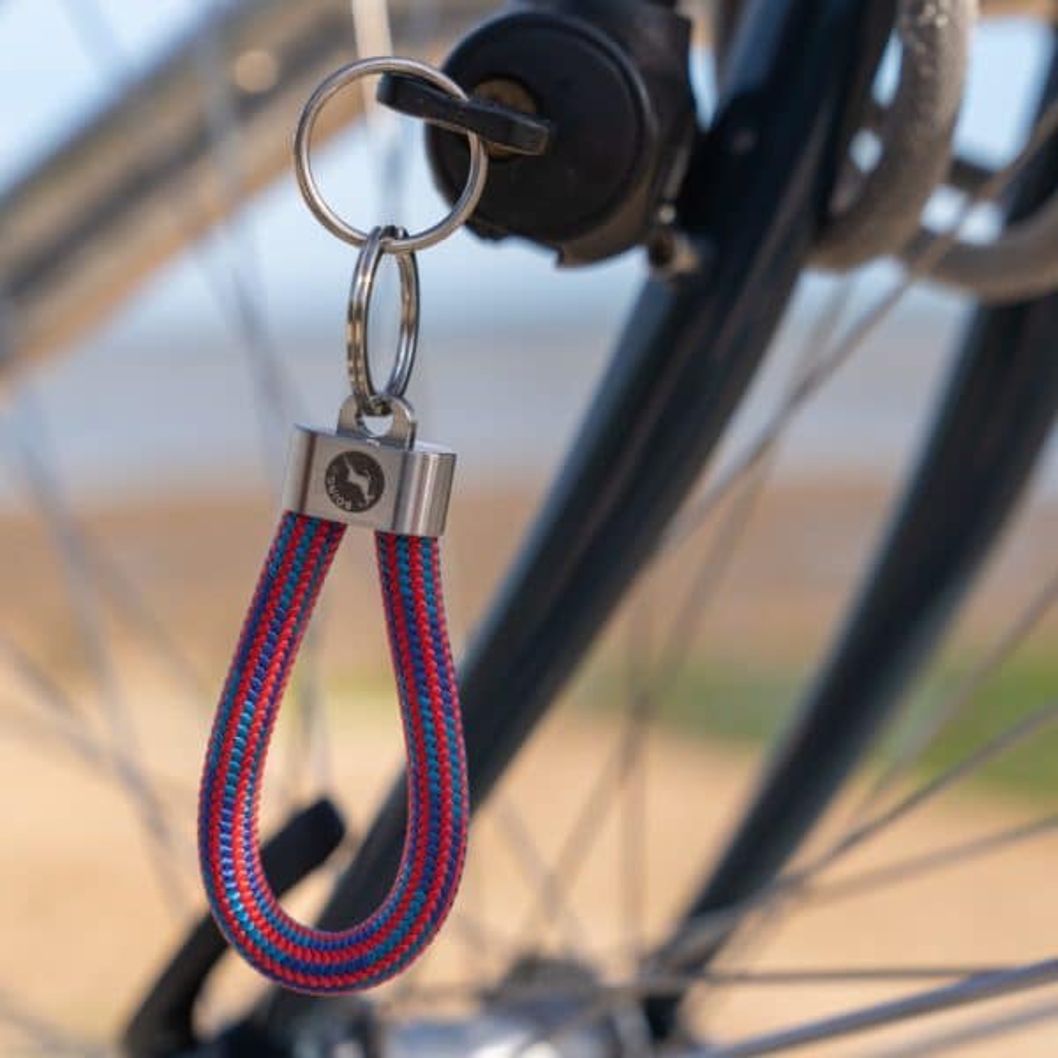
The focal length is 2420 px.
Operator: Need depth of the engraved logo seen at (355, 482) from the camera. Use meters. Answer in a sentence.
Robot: From where the picture was taken, the engraved logo seen at (355, 482) is about 0.367 m away.
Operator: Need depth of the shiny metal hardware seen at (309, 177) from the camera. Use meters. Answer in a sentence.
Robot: From where the picture was taken, the shiny metal hardware seen at (309, 177) is about 0.362 m away.
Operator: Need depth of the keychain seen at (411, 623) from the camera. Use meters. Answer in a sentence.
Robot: From where the picture was taken, the keychain seen at (411, 623) is about 0.375 m away.
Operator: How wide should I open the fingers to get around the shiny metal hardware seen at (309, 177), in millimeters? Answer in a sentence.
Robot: The shiny metal hardware seen at (309, 177) is roughly 30 mm across.
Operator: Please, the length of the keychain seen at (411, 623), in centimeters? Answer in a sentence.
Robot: Along its longest axis, the keychain seen at (411, 623) measures 14.5 cm.
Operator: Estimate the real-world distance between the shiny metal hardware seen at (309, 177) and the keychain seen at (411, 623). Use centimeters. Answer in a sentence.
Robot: Taking depth into account, the shiny metal hardware seen at (309, 177) and the keychain seen at (411, 623) are 7.0 cm apart.
